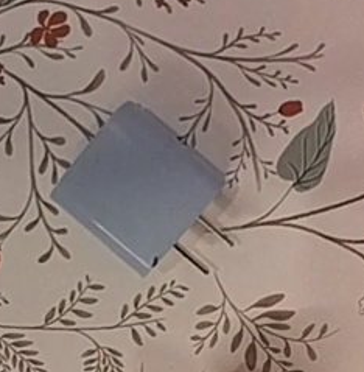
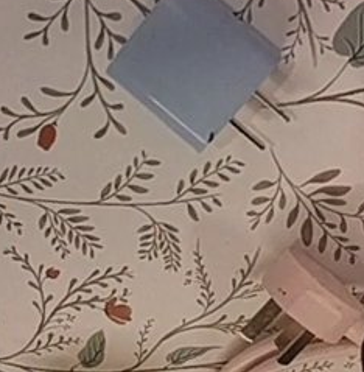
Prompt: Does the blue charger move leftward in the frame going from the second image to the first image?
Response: Yes.

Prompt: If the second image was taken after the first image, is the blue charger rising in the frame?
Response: Yes.

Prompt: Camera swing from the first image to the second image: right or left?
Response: Left.

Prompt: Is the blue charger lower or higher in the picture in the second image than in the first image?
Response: Higher.

